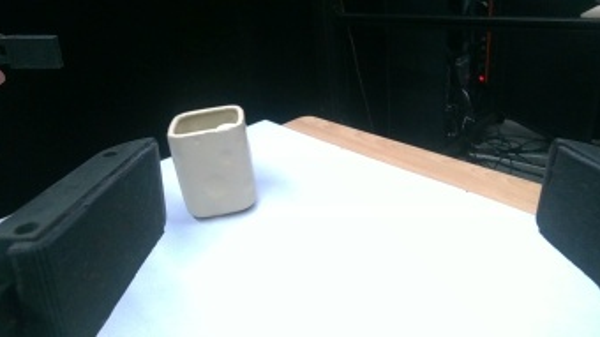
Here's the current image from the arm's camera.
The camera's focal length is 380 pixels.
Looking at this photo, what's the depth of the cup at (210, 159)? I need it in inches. 16.3 in
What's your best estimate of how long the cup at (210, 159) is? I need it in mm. 134 mm
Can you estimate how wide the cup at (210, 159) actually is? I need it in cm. 8.2 cm
